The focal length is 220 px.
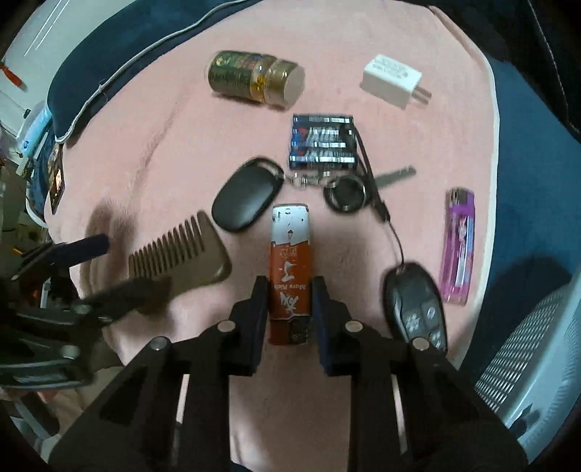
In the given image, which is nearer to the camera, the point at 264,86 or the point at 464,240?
the point at 464,240

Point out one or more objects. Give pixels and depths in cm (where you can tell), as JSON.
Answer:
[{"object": "pink blanket", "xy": [145, 127], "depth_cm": 19.2}, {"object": "white charger", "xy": [392, 80], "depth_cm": 13.6}, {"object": "car remote", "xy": [417, 305], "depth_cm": 10.1}, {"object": "gold bottle", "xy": [254, 76], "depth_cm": 14.3}, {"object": "purple lighter", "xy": [457, 247], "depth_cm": 10.9}, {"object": "phone", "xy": [56, 174]}]

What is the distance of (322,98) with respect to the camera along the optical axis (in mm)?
166

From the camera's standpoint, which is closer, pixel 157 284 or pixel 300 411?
pixel 300 411

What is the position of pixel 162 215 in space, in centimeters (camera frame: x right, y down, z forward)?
(-9.9, -1.3, 15.9)

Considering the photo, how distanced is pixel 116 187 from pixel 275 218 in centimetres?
18.0

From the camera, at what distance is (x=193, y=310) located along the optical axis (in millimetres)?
136

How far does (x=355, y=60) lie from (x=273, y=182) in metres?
0.170

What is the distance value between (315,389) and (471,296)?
115mm

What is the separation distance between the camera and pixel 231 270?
0.454 feet

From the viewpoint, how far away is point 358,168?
0.138 m

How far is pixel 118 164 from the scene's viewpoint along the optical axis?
185 millimetres

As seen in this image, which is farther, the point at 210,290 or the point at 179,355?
the point at 210,290

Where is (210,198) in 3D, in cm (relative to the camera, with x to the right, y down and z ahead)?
(-5.6, -2.4, 15.4)

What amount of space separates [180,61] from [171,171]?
0.708 ft

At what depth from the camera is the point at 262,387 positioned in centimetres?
11.6

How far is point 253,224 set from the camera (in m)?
0.144

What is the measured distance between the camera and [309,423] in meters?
0.103
